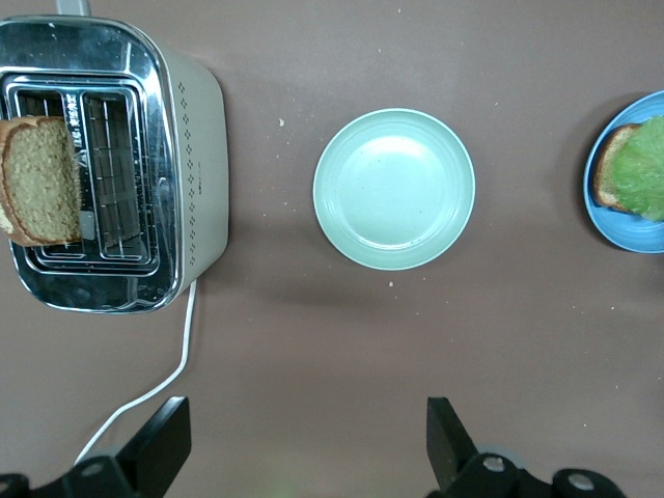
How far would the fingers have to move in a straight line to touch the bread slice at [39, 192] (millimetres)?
302
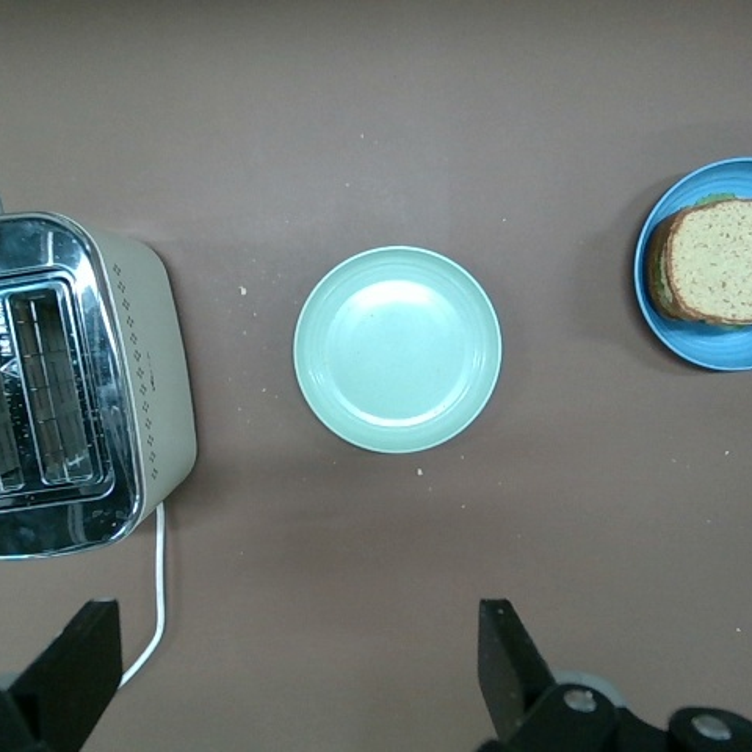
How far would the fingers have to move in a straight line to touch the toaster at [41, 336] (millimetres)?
374
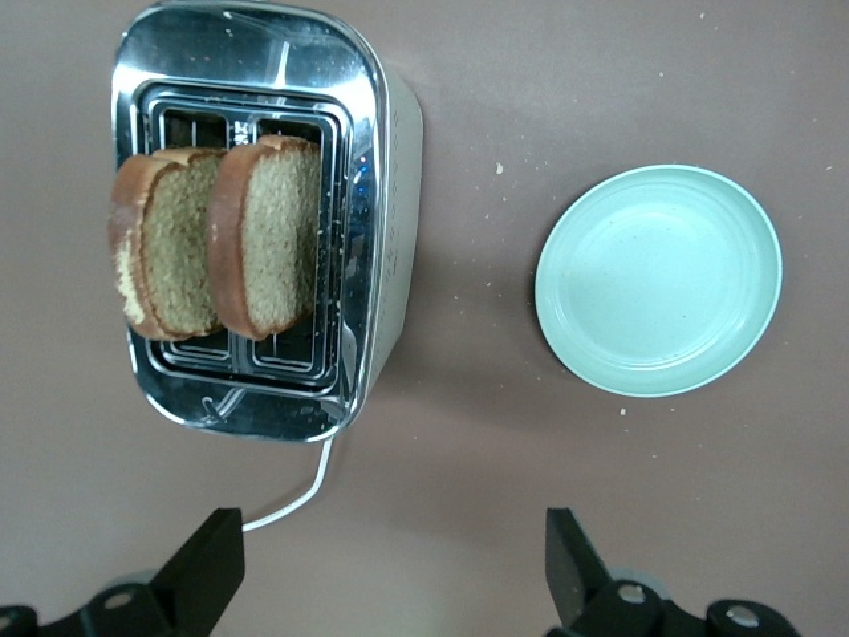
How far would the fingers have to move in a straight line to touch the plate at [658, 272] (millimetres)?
364
